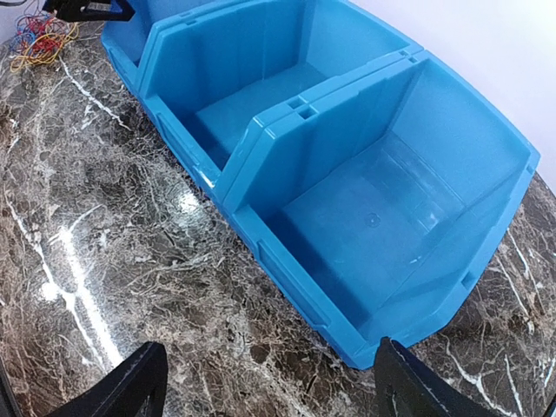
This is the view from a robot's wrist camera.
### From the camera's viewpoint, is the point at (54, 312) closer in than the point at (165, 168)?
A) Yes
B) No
A)

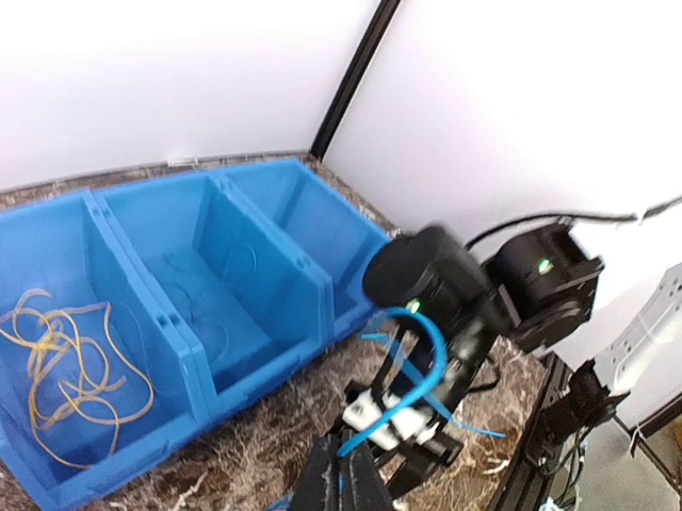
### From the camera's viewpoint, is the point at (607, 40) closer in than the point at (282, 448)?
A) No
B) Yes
A)

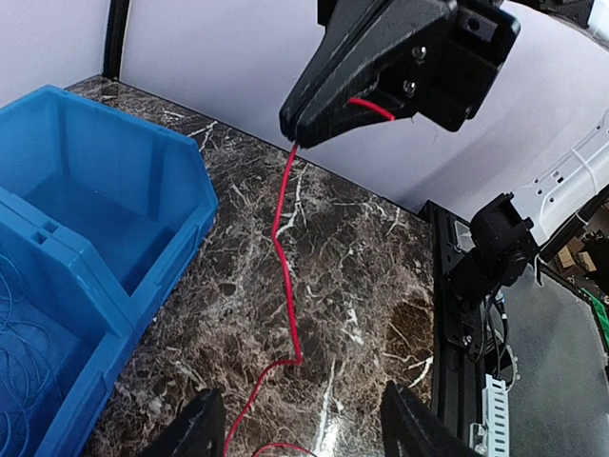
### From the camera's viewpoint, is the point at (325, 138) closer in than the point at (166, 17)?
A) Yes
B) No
A)

